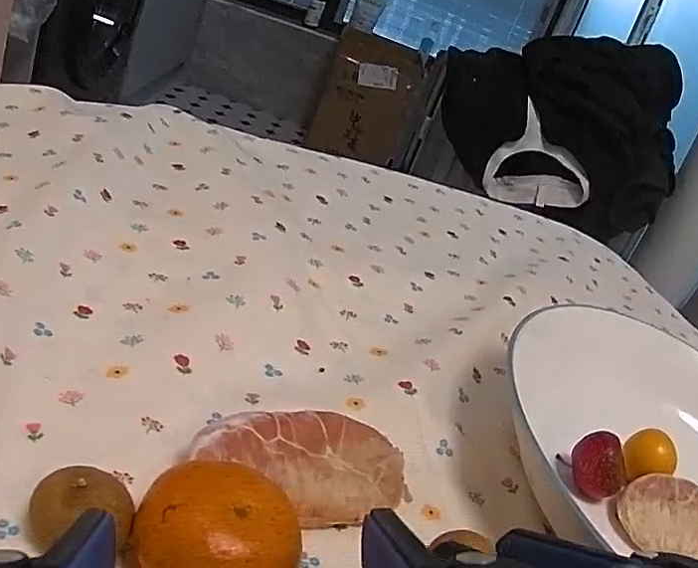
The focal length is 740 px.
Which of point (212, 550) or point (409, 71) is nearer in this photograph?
point (212, 550)

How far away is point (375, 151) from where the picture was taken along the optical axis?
2.47 meters

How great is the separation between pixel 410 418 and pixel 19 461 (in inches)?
5.65

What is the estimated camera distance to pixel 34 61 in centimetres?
144.2

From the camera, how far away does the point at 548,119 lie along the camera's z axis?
1.17 m

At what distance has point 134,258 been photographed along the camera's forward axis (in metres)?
0.31

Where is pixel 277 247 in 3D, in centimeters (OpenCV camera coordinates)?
(-3.3, -1.7, 34.4)

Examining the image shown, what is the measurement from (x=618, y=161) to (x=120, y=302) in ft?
3.41

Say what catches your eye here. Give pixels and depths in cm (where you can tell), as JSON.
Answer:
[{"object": "peeled pomelo segment", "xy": [304, 465], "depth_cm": 22.0}, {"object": "small brown fruit", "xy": [82, 505]}]

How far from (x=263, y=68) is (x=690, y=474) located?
255.9cm

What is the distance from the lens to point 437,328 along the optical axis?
34.7cm

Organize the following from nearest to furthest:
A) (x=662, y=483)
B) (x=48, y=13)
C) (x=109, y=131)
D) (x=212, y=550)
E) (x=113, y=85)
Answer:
(x=212, y=550) → (x=662, y=483) → (x=109, y=131) → (x=48, y=13) → (x=113, y=85)

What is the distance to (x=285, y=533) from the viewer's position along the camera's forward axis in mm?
176

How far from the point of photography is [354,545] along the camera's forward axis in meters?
0.22

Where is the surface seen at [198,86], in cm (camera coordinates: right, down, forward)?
(-55.1, -75.4, 269.0)

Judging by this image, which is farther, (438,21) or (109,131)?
(438,21)

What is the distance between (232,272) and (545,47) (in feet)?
3.52

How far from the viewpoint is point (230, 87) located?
2.72m
